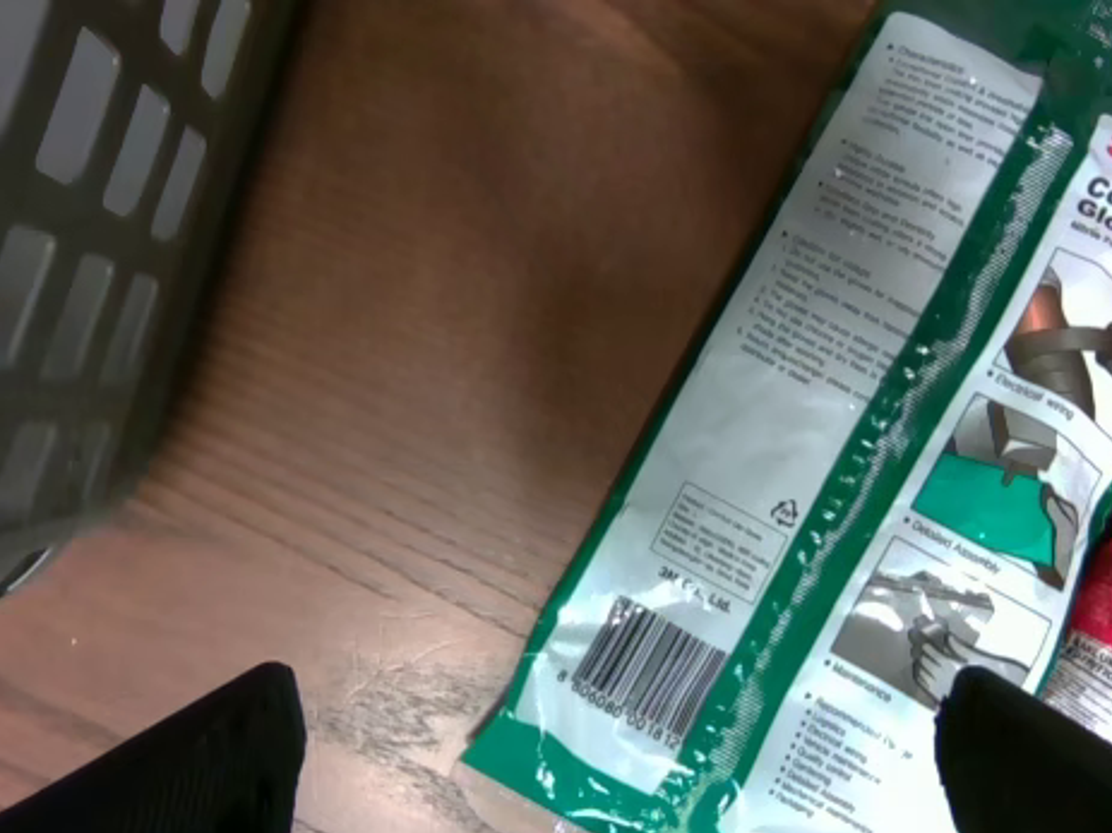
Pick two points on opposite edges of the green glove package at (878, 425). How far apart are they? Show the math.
Actual span ≈ 12.5 cm
Endpoints: (707, 331), (1089, 542)
Apparent span = √((1089 - 707)² + (542 - 331)²) = 436 px
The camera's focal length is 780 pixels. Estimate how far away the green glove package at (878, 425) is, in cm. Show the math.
Depth = focal length × actual span / apparent span = 780 × 12.5 / 436 = 22.4 cm
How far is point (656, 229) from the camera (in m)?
0.24
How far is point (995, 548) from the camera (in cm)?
21.9
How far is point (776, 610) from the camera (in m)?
0.22
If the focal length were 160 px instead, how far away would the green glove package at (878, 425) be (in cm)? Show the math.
Depth = focal length × actual span / apparent span = 160 × 12.5 / 436 = 4.6 cm
